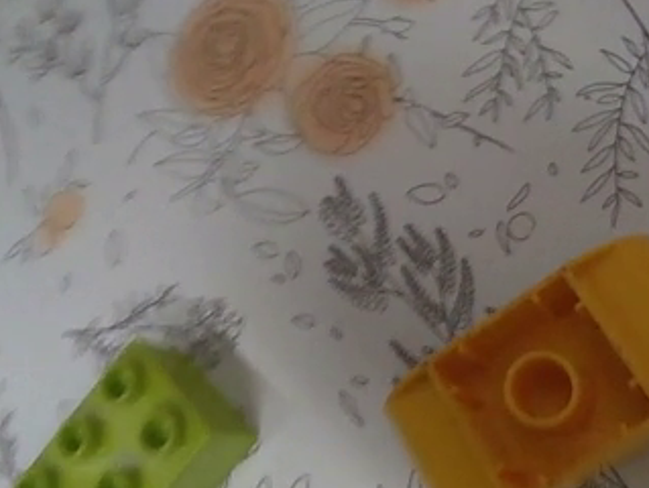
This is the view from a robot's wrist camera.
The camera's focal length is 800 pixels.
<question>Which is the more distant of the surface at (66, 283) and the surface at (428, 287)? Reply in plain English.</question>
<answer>The surface at (66, 283) lies farther out.</answer>
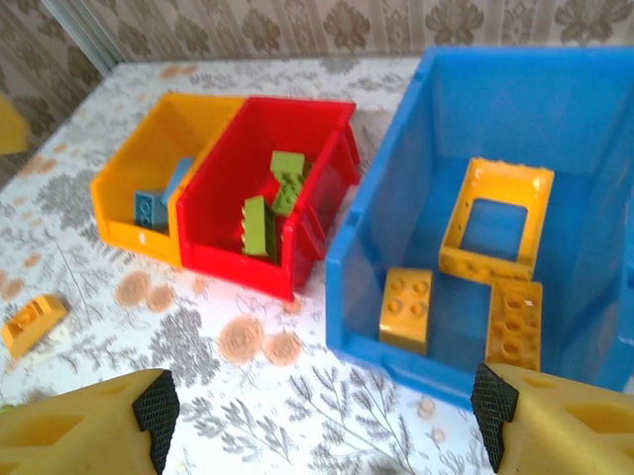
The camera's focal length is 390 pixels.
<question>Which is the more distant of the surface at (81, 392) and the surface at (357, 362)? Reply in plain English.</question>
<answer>The surface at (357, 362) lies farther out.</answer>
